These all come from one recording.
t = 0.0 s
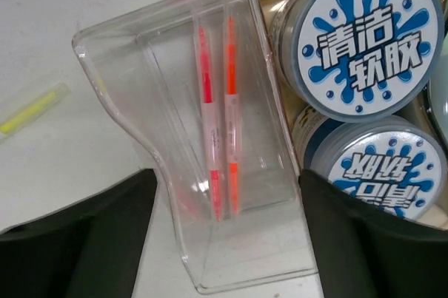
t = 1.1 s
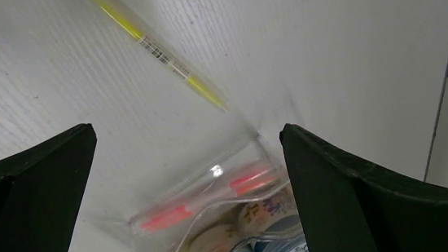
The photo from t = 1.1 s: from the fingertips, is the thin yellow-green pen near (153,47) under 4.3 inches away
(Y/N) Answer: Y
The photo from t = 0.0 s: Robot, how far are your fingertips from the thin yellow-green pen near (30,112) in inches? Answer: Estimated at 5.9 inches.
